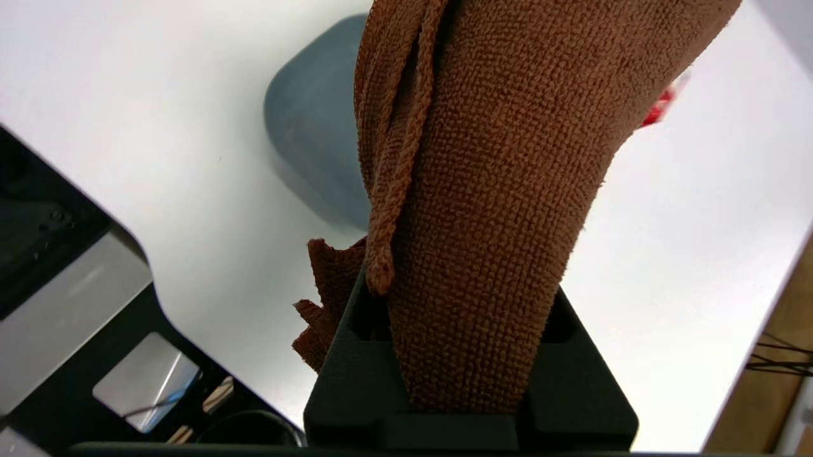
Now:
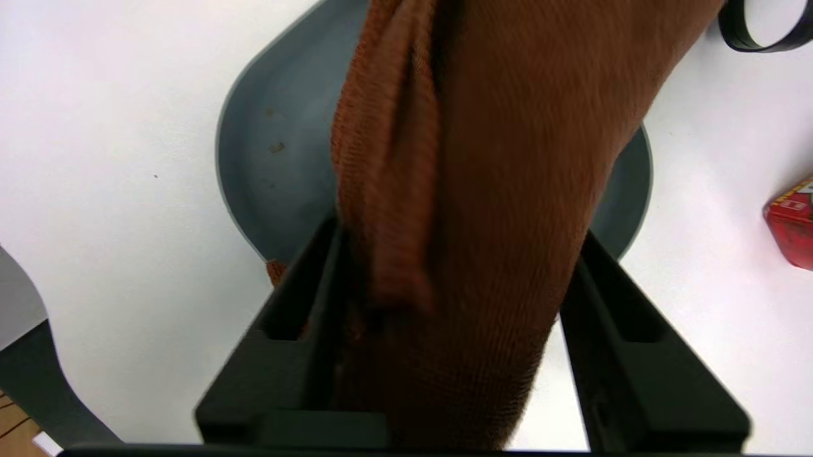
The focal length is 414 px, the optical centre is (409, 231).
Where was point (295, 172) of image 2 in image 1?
[301, 144]
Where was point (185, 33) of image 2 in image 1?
[227, 78]
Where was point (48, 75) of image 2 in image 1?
[147, 109]
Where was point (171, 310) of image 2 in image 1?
[233, 244]
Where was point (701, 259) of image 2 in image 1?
hidden
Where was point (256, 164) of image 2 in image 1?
[279, 139]
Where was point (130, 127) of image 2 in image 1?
[198, 132]
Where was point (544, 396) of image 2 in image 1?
hidden
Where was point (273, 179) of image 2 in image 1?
[289, 148]
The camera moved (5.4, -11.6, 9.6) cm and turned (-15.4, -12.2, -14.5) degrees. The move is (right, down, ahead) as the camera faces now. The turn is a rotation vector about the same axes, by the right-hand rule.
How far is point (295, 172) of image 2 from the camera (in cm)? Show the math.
In image 1: (301, 144)
Lens distortion: small
Corrected for the turn = (301, 144) rotated by (15.4, 12.2, 14.5) degrees = (426, 7)
Shift in y = 7 - 172 = -165 px
Pixels from centre = 7 - 231 = -224 px
Depth = (focal length * move down - pixels from centre * move ahead) / shift = (414 * (-11.6) - (-224) * 9.6) / (-165) = (-4802.4 - (-2150.4)) / (-165) = -2652 / (-165) = 16.1 cm
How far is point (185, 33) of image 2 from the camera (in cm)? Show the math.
In image 1: (227, 78)
Lens distortion: small
Corrected for the turn = (227, 78) rotated by (15.4, 12.2, 14.5) degrees = (366, -86)
Shift in x = 366 - 185 = 181 px
Pixels from centre = 366 - 409 = -43 px
Depth = (focal length * move right - pixels from centre * move ahead) / shift = (414 * 5.4 - (-43) * 9.6) / 181 = (2235.6 - (-412.8)) / 181 = 2648.4 / 181 = 14.6 cm
